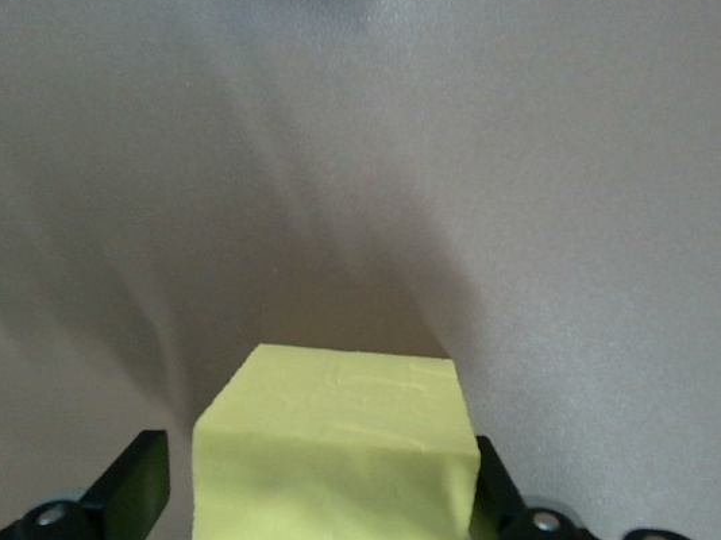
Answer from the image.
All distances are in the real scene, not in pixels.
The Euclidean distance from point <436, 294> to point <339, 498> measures 0.073 m.
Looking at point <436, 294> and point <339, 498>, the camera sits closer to point <339, 498>.
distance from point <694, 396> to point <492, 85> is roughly 0.119 m
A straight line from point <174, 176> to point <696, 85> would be 0.159 m long.
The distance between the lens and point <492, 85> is 0.156 m.
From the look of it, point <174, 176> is 0.164 m from the camera.
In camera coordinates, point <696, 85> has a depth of 0.154 m.
